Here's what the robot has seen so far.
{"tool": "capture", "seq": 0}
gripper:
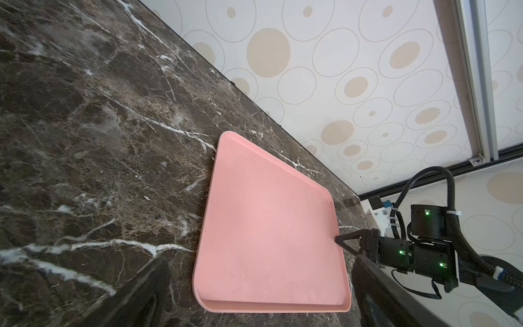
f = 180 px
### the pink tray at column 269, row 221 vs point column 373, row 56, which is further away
point column 373, row 56

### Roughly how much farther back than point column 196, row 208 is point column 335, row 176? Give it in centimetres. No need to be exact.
45

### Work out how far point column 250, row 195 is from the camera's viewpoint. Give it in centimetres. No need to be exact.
34

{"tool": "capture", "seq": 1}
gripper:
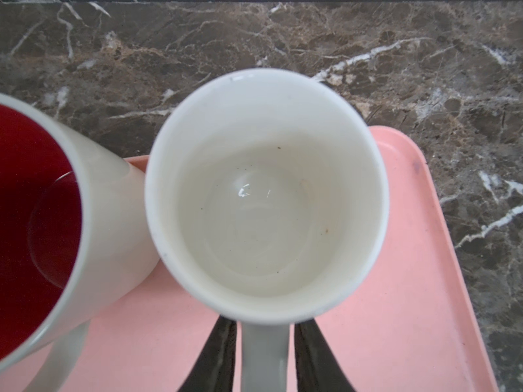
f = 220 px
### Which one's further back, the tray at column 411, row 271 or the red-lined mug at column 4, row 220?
tray

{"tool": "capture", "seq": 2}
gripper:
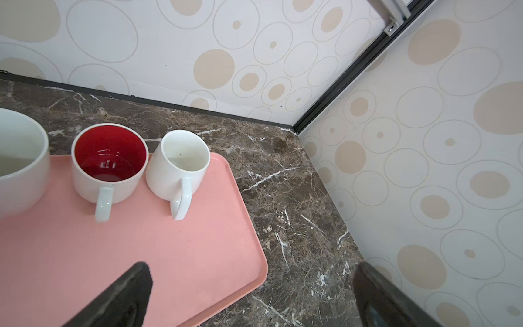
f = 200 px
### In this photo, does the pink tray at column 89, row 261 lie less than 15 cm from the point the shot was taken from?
no

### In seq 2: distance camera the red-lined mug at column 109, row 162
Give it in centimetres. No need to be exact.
30

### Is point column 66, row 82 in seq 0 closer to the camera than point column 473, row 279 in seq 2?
yes

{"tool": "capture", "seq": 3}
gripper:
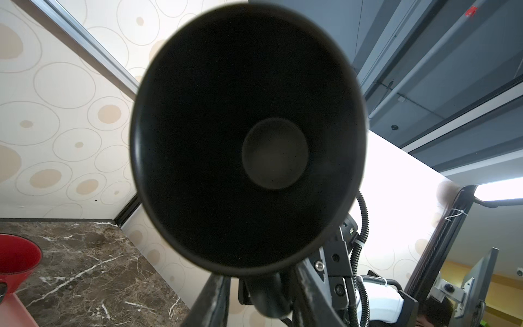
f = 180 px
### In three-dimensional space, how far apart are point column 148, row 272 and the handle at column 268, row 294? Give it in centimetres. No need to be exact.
71

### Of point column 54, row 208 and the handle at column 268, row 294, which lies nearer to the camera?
handle at column 268, row 294

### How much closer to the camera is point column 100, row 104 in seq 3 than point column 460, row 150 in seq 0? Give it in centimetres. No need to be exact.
14

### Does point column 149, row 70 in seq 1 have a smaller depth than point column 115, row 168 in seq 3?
yes

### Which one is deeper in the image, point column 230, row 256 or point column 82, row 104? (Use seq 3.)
point column 82, row 104

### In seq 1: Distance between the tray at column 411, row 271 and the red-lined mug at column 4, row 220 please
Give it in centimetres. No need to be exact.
26

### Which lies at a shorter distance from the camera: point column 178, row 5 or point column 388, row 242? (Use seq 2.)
point column 178, row 5

